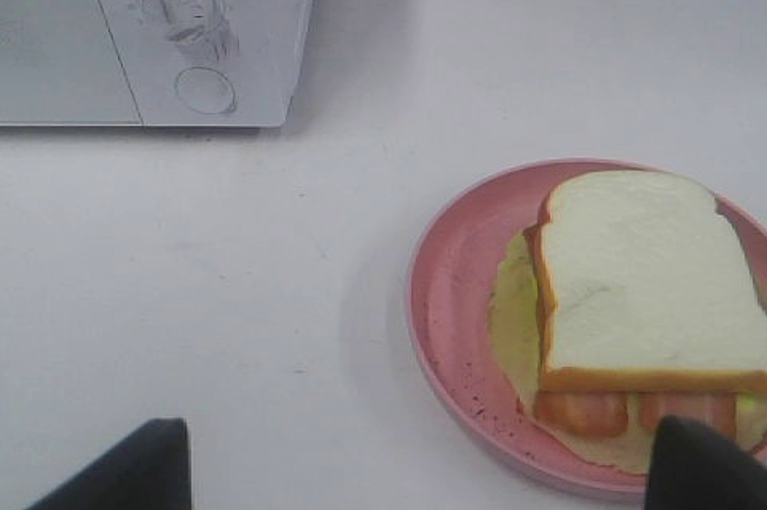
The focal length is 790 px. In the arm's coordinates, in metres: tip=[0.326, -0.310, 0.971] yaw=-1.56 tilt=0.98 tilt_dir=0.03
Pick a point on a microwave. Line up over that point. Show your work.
Microwave: pixel (142, 21)
Where the gripper would land: below the picture
Offset right in the picture: about -0.157 m
Offset up in the picture: about 0.340 m
Picture right, in the arm's axes = (cos(yaw), sin(yaw)) = (cos(-1.56), sin(-1.56)) = (0.011, -1.000)
Picture up, in the arm's axes = (-sin(yaw), cos(yaw)) = (1.000, 0.011)
Move = offset right * picture right + offset up * picture up = -0.157 * (0.011, -1.000) + 0.340 * (1.000, 0.011) = (0.338, 0.161) m
Target = tip + move = (0.326, -0.310) + (0.338, 0.161) = (0.664, -0.149) m
Length of the move = sqrt(0.338^2 + 0.161^2) = 0.374 m
Lined up before the move (within 0.02 m)? 0.374 >= 0.02, so no
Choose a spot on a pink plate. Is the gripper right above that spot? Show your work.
Pink plate: pixel (461, 247)
Where the gripper would land: below the picture
Offset right in the picture: about 0.026 m
Offset up in the picture: about 0.233 m
Picture right, in the arm's axes = (cos(yaw), sin(yaw)) = (cos(-1.56), sin(-1.56)) = (0.011, -1.000)
Picture up, in the arm's axes = (-sin(yaw), cos(yaw)) = (1.000, 0.011)
Move = offset right * picture right + offset up * picture up = 0.026 * (0.011, -1.000) + 0.233 * (1.000, 0.011) = (0.233, -0.023) m
Target = tip + move = (0.326, -0.310) + (0.233, -0.023) = (0.559, -0.333) m
Length of the move = sqrt(0.233^2 + (-0.023)^2) = 0.234 m
Lined up (within 0.02 m)? 0.234 >= 0.02, so no
